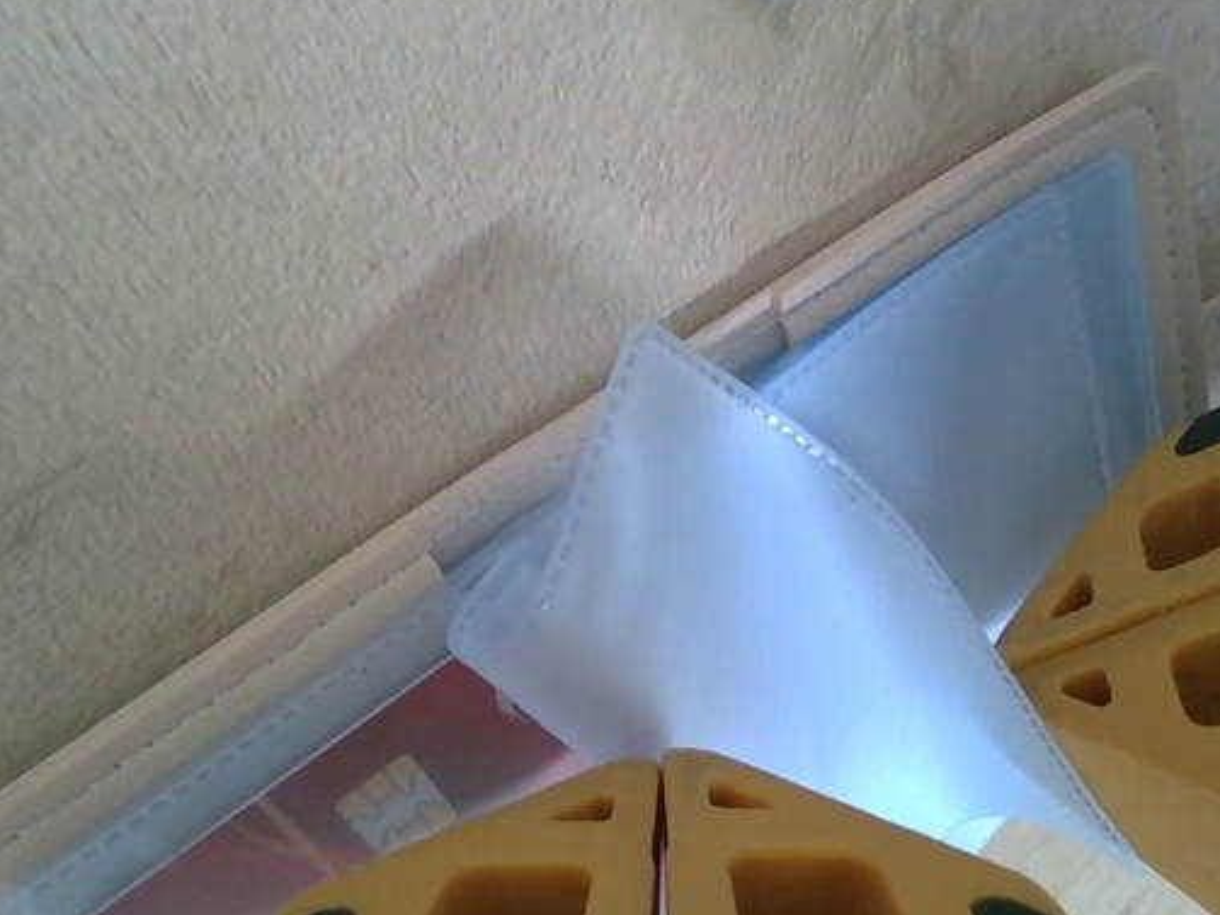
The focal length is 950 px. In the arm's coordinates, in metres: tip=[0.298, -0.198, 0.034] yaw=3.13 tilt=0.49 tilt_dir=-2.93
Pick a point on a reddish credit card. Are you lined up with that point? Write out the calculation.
Reddish credit card: at (449, 751)
Spot straight below the gripper: (618, 744)
Error right in the image ≈ -0.018 m
Error up in the image ≈ 0.003 m
Image right, in the arm's axes = (cos(yaw), sin(yaw)) = (cos(3.13), sin(3.13)) = (-1.000, 0.012)
Image up, in the arm's axes = (-sin(yaw), cos(yaw)) = (-0.012, -1.000)
Move = error right × image right + error up × image up = -0.018 × (-1.000, 0.012) + 0.003 × (-0.012, -1.000) = (0.018, -0.003) m
Target = tip + move = (0.298, -0.198) + (0.018, -0.003) = (0.316, -0.201) m
Length of the move = √(0.018² + (-0.003)²) = 0.018 m
Lined up (within 0.02 m)? 0.018 < 0.02, so yes
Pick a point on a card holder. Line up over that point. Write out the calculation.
Card holder: at (326, 654)
Spot straight below the gripper: (618, 744)
Error right in the image ≈ -0.028 m
Error up in the image ≈ 0.016 m
Image right, in the arm's axes = (cos(yaw), sin(yaw)) = (cos(3.13), sin(3.13)) = (-1.000, 0.012)
Image up, in the arm's axes = (-sin(yaw), cos(yaw)) = (-0.012, -1.000)
Move = error right × image right + error up × image up = -0.028 × (-1.000, 0.012) + 0.016 × (-0.012, -1.000) = (0.028, -0.016) m
Target = tip + move = (0.298, -0.198) + (0.028, -0.016) = (0.326, -0.214) m
Length of the move = √(0.028² + (-0.016)²) = 0.032 m
Lined up already (within 0.02 m)? 0.032 ≥ 0.02, so no
